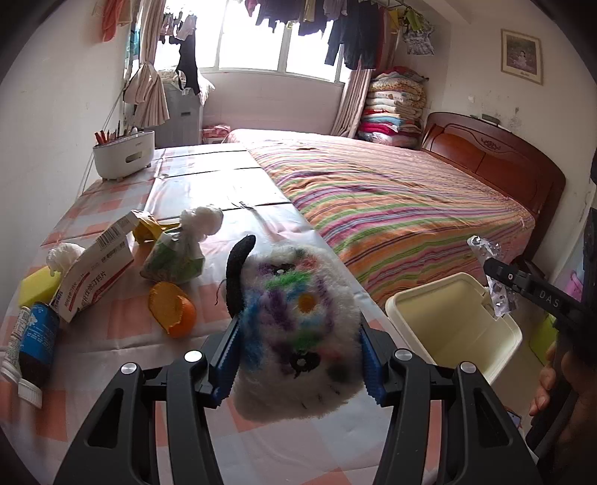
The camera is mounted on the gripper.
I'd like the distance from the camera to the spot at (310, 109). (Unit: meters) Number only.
2.474
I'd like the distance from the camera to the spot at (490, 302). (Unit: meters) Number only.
0.279
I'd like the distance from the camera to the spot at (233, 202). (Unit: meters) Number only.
0.426
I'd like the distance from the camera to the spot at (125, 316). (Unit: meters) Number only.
0.187
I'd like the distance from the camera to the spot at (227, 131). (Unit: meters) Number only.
2.027
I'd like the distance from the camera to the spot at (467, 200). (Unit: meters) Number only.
0.798
